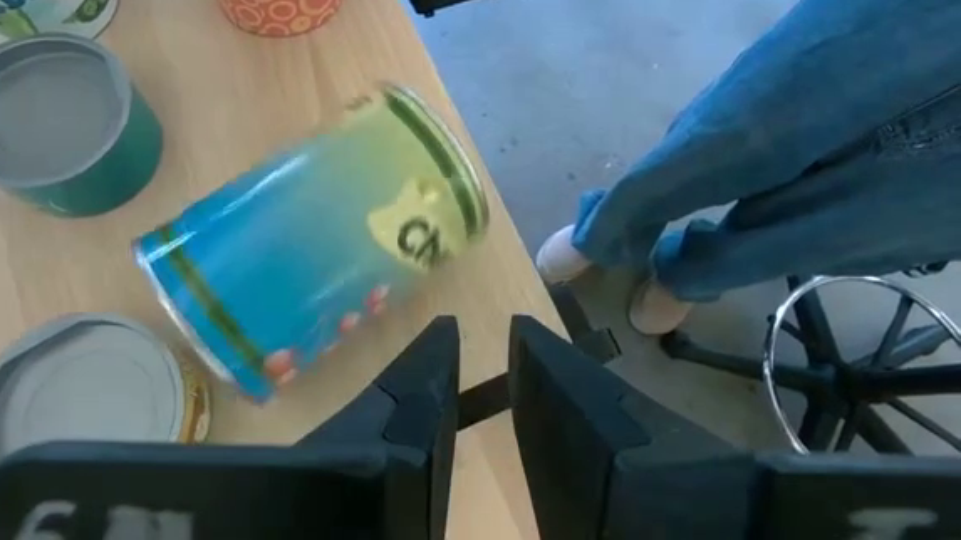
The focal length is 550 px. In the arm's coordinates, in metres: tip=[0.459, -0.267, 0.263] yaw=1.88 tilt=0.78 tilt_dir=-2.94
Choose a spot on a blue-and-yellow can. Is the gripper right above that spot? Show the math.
Blue-and-yellow can: at (287, 255)
Where the gripper would land: (423, 410)
Error right in the picture ≈ -0.048 m
Error up in the picture ≈ 0.035 m
Picture right, in the arm's axes = (cos(yaw), sin(yaw)) = (cos(1.88), sin(1.88)) = (-0.304, 0.953)
Picture up, in the arm's axes = (-sin(yaw), cos(yaw)) = (-0.953, -0.304)
Move = error right · picture right + error up · picture up = -0.048 · (-0.304, 0.953) + 0.035 · (-0.953, -0.304) = (-0.019, -0.056) m
New position = tip + move = (0.459, -0.267) + (-0.019, -0.056) = (0.440, -0.323) m
Length of the move = √((-0.019)² + (-0.056)²) = 0.059 m
Lined up (within 0.02 m)? 0.059 ≥ 0.02, so no
